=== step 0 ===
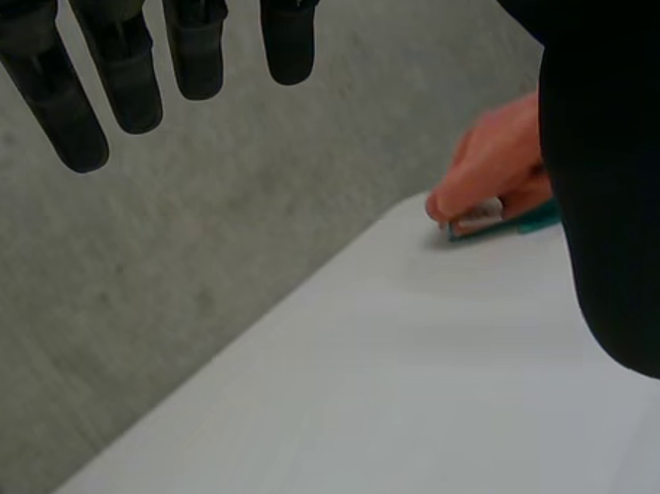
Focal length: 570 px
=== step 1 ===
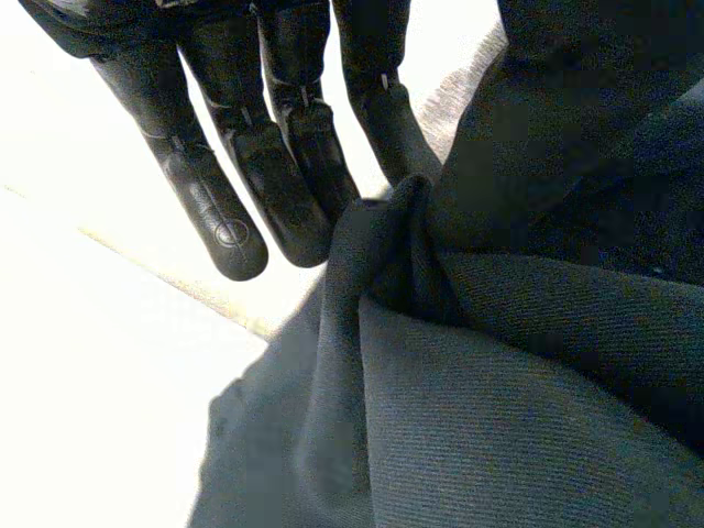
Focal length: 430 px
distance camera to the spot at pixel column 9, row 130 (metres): 0.451
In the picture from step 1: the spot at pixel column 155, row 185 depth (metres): 0.474
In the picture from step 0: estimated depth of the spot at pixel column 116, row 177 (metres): 0.697
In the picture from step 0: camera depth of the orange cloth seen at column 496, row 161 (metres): 0.621
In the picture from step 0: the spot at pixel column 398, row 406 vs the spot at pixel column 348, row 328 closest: spot at pixel column 398, row 406
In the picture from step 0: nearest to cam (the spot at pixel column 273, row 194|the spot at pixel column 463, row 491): spot at pixel column 463, row 491
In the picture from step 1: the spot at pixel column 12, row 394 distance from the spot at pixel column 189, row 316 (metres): 0.202
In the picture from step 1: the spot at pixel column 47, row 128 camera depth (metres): 0.455
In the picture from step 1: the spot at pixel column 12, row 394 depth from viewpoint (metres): 0.452
